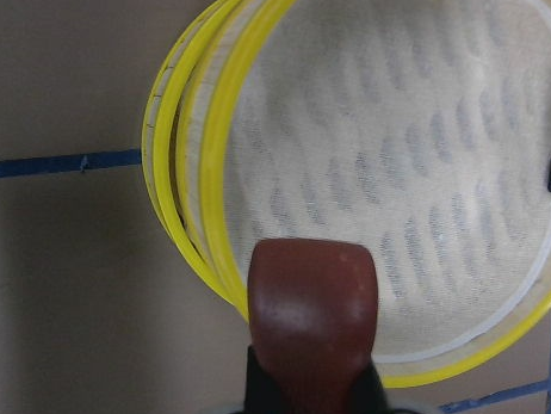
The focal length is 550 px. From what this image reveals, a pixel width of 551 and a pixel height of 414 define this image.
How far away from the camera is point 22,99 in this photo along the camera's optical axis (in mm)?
322

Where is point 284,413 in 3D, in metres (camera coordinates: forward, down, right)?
(0.139, 0.051, 0.002)

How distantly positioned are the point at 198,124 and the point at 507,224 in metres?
0.177

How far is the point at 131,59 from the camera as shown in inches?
13.22

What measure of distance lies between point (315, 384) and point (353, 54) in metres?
0.169

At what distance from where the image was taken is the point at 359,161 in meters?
0.278

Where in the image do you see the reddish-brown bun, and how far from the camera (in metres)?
[310, 306], 0.135 metres

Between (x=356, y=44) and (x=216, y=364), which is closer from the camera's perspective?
(x=356, y=44)

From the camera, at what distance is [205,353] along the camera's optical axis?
39.9 centimetres

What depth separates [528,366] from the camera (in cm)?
50.2

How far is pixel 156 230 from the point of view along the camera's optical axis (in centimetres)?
36.6

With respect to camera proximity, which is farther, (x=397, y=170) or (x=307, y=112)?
(x=397, y=170)

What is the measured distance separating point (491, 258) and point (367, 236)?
7.1cm

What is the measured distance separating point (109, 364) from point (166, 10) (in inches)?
9.31

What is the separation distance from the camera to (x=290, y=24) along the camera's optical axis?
24.0 centimetres

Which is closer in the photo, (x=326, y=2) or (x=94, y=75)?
(x=326, y=2)

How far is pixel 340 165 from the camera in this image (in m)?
0.275

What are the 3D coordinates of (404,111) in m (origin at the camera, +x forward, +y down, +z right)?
(0.277, -0.048, 0.065)
